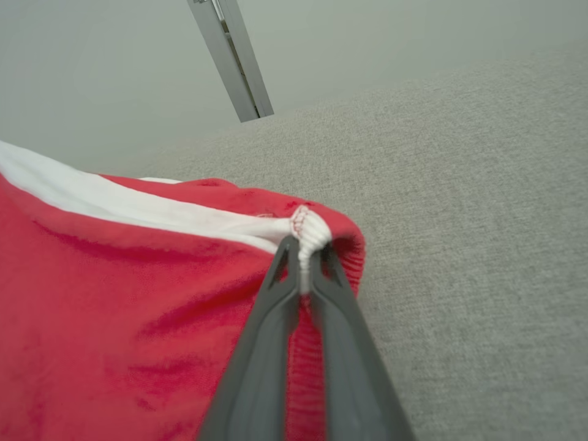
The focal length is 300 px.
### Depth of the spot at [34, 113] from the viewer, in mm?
I'd estimate 644 mm.

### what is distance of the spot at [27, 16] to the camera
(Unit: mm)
516 mm from the camera.

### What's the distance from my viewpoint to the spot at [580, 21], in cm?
48.4 cm from the camera.

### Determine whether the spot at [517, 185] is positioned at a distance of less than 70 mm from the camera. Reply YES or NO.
NO

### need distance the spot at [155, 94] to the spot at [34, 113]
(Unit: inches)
Around 11.5 in.

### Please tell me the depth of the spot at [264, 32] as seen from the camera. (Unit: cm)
Maybe 52.8 cm.

